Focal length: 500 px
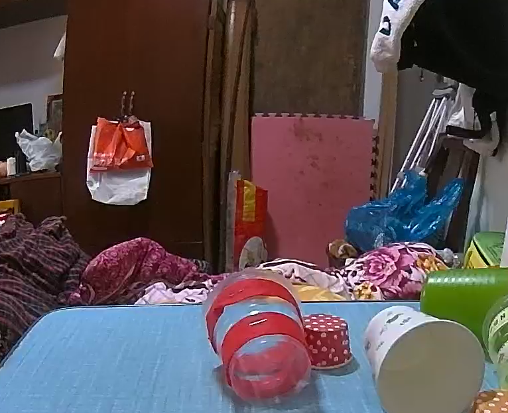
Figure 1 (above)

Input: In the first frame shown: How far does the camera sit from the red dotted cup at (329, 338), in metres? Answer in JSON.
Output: {"value_m": 0.35}
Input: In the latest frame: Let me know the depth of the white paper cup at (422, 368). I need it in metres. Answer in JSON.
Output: {"value_m": 0.27}
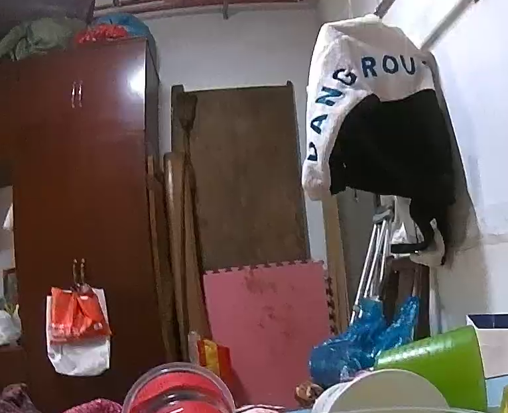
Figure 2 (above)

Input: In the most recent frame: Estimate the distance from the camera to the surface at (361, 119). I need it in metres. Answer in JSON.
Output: {"value_m": 1.39}
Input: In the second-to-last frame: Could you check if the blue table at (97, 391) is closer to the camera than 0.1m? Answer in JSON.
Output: {"value": false}
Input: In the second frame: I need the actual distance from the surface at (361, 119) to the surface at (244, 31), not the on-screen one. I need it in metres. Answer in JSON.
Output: {"value_m": 2.14}
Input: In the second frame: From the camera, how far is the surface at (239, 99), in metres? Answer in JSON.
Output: {"value_m": 3.16}
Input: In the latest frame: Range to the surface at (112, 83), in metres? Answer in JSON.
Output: {"value_m": 2.58}
